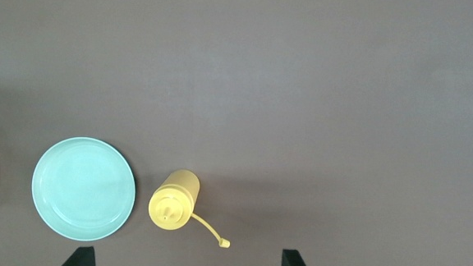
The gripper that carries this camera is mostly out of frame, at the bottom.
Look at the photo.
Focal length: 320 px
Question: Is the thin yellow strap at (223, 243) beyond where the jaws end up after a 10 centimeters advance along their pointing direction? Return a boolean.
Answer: true

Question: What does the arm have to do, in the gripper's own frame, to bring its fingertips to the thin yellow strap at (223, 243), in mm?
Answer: right 29 millimeters, then down 111 millimeters, then forward 262 millimeters

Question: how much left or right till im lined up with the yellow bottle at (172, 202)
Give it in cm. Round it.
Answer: left 4 centimeters

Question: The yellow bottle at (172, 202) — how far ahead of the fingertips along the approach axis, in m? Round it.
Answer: 0.27 meters

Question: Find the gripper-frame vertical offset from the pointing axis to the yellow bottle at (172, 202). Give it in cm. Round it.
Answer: down 6 centimeters

